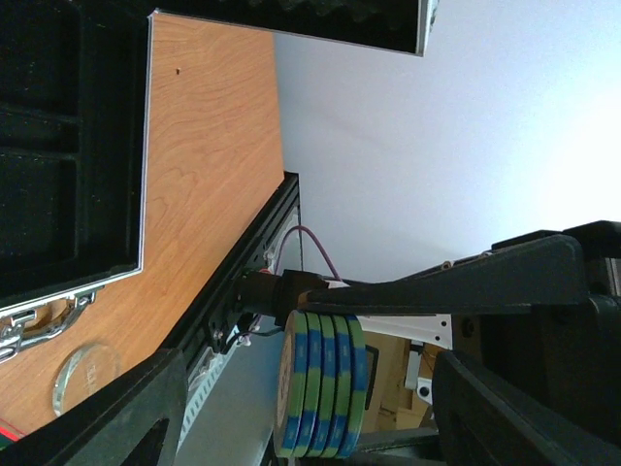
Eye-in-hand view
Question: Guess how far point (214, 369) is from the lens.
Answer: Roughly 54.0 centimetres

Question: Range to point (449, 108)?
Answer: Roughly 64.8 centimetres

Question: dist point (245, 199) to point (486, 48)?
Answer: Roughly 44.0 centimetres

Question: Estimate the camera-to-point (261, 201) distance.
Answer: Roughly 64.3 centimetres

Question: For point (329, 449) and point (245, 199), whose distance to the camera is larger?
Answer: Point (245, 199)

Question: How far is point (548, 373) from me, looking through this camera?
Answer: Roughly 11.6 centimetres

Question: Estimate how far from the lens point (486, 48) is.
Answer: Roughly 58.3 centimetres

